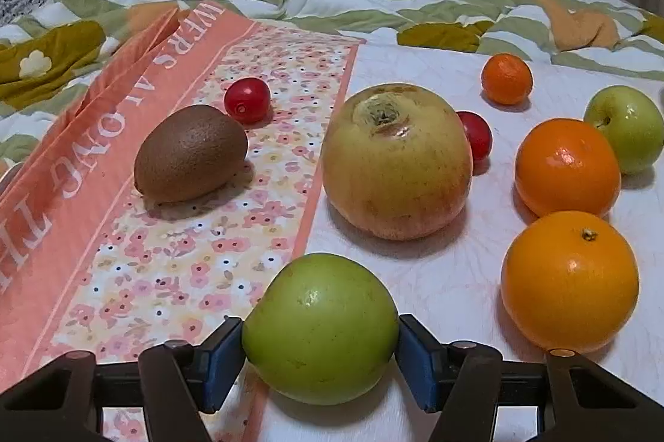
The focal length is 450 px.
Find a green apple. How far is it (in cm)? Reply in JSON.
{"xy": [319, 336], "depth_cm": 12.5}
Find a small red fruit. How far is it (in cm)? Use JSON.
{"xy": [249, 97], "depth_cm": 27.1}
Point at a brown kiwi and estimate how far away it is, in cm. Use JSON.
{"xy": [195, 149], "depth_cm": 21.9}
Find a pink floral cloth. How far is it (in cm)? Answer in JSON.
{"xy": [169, 271], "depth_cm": 20.7}
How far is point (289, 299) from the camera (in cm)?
13.1
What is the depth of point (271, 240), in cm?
21.7
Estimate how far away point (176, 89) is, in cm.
32.0
